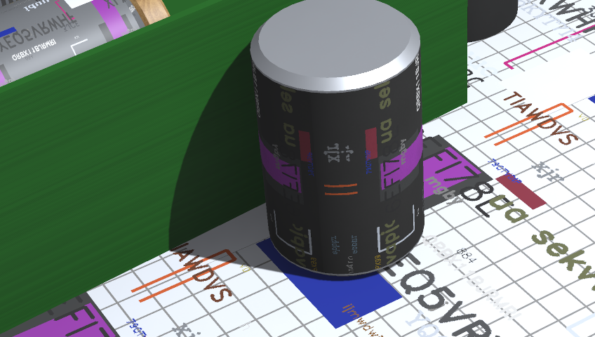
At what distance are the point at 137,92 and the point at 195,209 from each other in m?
0.079

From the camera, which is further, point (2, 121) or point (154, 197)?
point (154, 197)

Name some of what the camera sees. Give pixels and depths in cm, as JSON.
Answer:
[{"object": "can", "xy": [340, 134], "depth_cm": 63.3}]

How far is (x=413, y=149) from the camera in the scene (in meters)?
0.661

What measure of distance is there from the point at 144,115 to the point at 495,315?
0.586 ft

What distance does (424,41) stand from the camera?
0.747 metres

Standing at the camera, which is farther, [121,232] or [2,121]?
[121,232]

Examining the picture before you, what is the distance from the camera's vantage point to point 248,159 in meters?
0.713

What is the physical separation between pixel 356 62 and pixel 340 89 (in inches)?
0.63

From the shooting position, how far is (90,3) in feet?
2.417

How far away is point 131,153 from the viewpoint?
66.8 centimetres

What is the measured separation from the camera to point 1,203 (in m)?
0.637

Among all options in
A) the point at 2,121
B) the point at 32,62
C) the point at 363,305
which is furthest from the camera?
the point at 32,62

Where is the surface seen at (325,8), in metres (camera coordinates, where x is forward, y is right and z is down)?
(0.665, 0.012, -0.071)

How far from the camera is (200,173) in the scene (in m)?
0.699

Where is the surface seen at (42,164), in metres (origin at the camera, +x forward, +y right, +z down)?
(0.641, -0.109, -0.002)

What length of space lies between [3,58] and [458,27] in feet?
0.746

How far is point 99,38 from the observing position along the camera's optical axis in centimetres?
73.0
